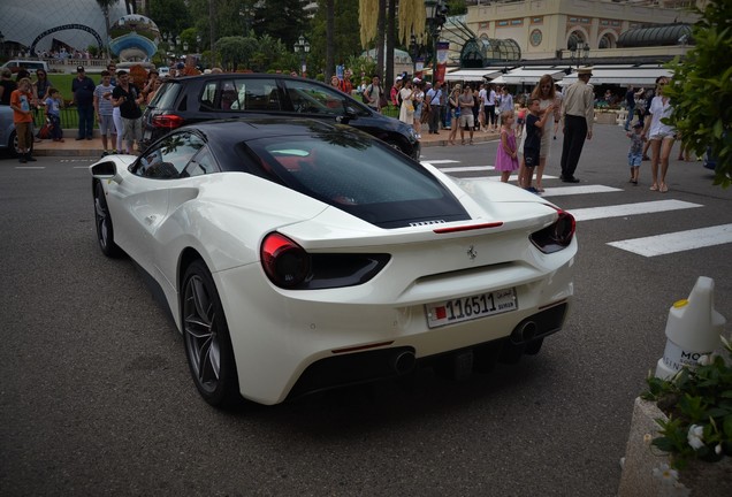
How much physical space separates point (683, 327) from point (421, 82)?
65.1 feet

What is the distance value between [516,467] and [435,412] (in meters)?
0.57

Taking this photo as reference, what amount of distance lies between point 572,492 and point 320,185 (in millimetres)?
1928

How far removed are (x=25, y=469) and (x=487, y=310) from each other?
7.29 ft

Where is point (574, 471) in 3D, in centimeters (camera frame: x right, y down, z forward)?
(95, 101, 279)

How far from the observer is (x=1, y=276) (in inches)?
215

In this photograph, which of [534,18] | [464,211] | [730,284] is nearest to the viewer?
[464,211]

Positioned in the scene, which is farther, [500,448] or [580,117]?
[580,117]

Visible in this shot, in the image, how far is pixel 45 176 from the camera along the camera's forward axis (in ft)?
37.9

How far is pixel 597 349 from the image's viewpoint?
164 inches

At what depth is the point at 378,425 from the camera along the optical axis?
3.14 metres

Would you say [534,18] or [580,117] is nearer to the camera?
[580,117]

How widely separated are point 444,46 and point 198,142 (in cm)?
2431

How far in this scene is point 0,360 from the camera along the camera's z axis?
3816 millimetres

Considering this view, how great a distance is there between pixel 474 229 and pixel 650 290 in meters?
3.27

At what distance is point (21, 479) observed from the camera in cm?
266

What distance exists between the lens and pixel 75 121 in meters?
20.4

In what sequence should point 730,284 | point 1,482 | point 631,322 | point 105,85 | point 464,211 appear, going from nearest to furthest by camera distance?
point 1,482, point 464,211, point 631,322, point 730,284, point 105,85

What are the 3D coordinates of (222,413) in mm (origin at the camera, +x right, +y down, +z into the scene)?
(-751, 865, 3223)

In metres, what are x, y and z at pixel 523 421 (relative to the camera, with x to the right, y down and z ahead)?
(0.82, 0.90, 3.19)

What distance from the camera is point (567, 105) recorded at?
36.2 feet

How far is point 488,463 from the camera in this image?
2834 mm

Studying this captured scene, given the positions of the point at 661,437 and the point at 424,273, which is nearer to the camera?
the point at 661,437
